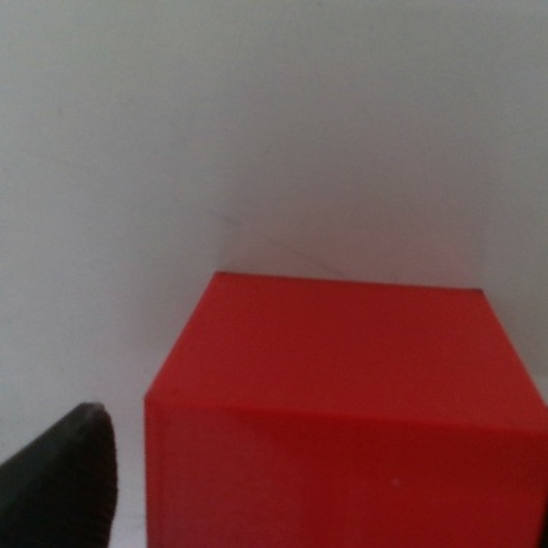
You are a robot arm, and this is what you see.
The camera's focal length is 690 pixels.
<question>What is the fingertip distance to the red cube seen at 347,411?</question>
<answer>approx 3.2 cm</answer>
